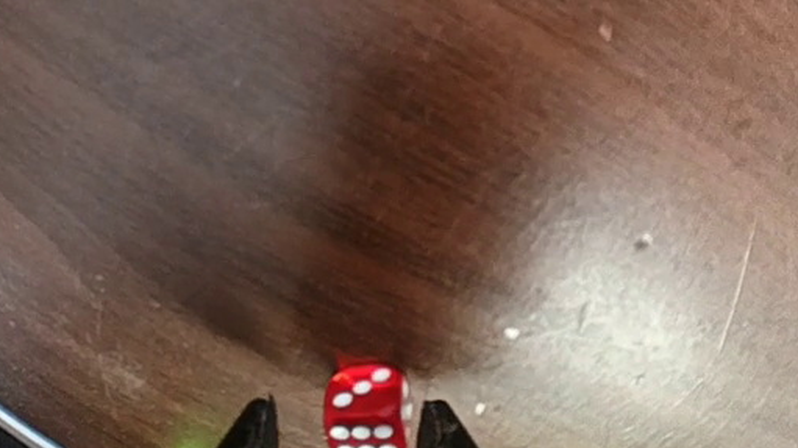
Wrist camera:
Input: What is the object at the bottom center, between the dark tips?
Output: Die
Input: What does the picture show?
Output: A red die with white dots sits between two dark gripper tips on a scratched, brown wood-grain surface.
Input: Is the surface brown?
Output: Yes, it's brown.
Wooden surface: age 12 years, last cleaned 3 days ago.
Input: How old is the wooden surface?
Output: 12 years
